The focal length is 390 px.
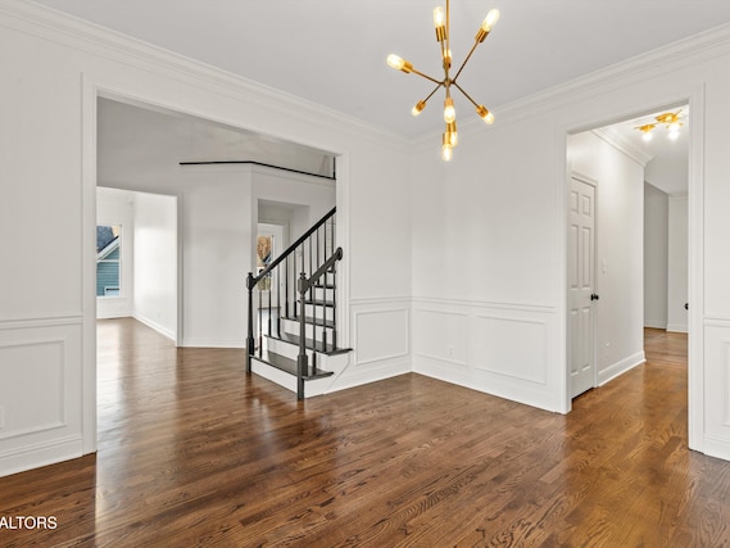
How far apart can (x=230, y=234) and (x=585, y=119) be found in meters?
4.90

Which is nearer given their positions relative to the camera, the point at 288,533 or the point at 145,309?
the point at 288,533

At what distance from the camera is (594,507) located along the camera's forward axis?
2063 millimetres

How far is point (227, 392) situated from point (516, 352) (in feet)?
9.19

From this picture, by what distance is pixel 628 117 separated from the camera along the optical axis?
3.11 m

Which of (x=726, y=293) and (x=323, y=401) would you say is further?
(x=323, y=401)

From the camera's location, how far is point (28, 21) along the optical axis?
2.29m

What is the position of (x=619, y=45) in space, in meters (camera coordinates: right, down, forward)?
(1.75, -1.58, 2.79)

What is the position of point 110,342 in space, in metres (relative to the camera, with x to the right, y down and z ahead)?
(-4.12, 1.10, 6.24)

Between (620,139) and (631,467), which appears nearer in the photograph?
(631,467)

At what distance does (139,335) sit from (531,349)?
21.3ft

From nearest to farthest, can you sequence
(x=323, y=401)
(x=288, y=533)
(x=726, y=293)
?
(x=288, y=533) → (x=726, y=293) → (x=323, y=401)

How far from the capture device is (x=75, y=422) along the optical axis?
2461mm

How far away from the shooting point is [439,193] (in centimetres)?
447

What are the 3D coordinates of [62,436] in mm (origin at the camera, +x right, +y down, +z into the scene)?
(-1912, 1026, 2416)

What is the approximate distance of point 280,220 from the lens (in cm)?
849

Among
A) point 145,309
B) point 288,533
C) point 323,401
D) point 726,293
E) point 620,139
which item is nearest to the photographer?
point 288,533

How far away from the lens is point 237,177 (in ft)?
20.2

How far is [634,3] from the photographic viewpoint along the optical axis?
2352 millimetres

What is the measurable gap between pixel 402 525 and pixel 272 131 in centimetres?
310

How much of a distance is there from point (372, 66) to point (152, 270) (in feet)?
22.0

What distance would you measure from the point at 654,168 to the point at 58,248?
7.73m

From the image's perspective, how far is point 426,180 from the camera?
460 centimetres
